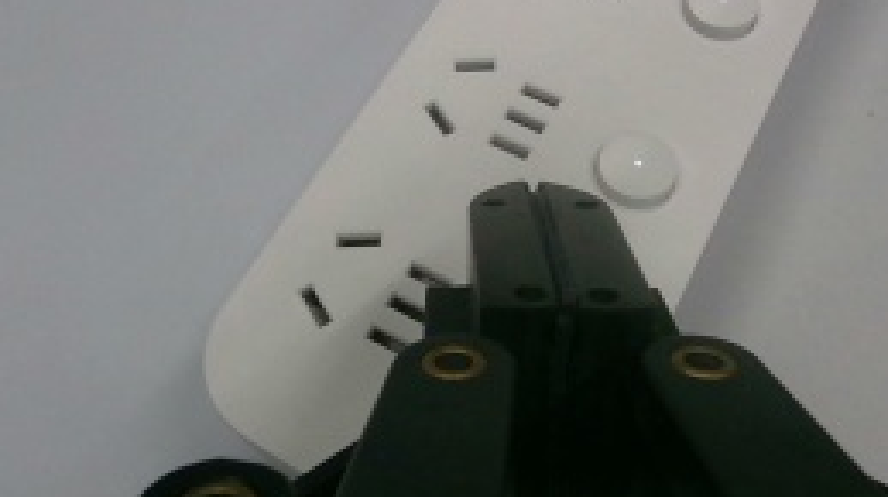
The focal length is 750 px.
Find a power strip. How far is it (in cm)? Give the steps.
Location: (584, 77)
Edges: (409, 48), (698, 251)
Span in pixels = √((698 - 409)² + (251 - 48)²) = 353 px
Actual span ≈ 6.9 cm
Depth = focal length · actual span / span in pixels = 750 · 6.9 / 353 = 14.7 cm
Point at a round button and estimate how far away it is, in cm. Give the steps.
Location: (718, 5)
Edges: (684, 8), (759, 8)
Span in pixels = 759 - 684 = 75 px
Actual span ≈ 1.5 cm
Depth = focal length · actual span / span in pixels = 750 · 1.5 / 75 = 15.0 cm
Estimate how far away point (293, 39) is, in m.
0.188
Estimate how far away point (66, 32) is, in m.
0.191
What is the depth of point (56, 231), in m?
0.168
